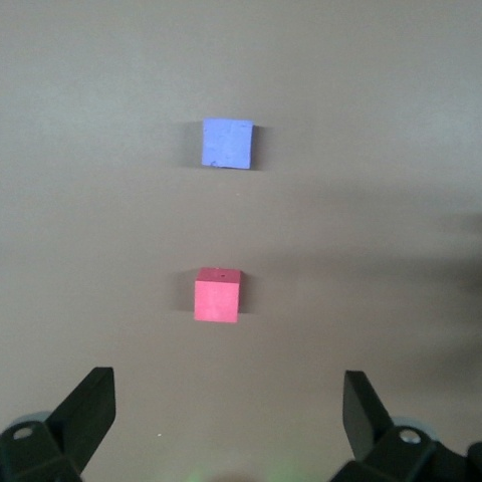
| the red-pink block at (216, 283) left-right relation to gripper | left |
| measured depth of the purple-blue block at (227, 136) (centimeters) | 48.7 |
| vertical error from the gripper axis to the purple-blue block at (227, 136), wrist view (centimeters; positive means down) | -17.0 |
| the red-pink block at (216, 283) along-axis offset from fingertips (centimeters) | 37.0 |
